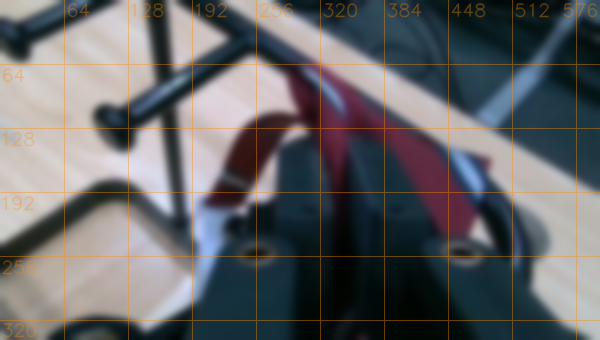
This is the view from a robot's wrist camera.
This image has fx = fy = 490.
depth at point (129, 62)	40 cm.
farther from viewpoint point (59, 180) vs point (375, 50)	Point (375, 50).
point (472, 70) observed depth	152 cm.
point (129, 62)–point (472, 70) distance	133 cm.
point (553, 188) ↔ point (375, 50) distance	119 cm.
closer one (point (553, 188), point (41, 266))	Point (41, 266).
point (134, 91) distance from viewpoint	38 cm.
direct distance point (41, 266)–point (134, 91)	16 cm.
